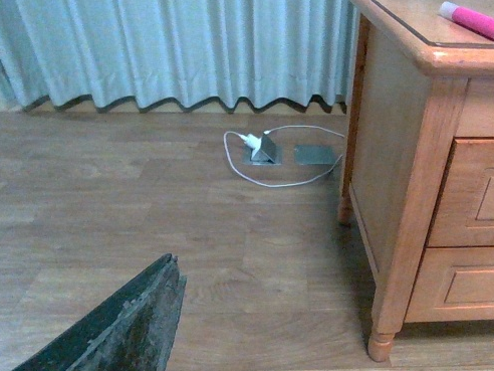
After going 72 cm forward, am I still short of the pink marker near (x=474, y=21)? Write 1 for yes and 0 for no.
0
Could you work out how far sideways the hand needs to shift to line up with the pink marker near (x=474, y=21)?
Right by 16.2 cm
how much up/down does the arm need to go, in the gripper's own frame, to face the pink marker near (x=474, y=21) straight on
Up by 1.4 cm
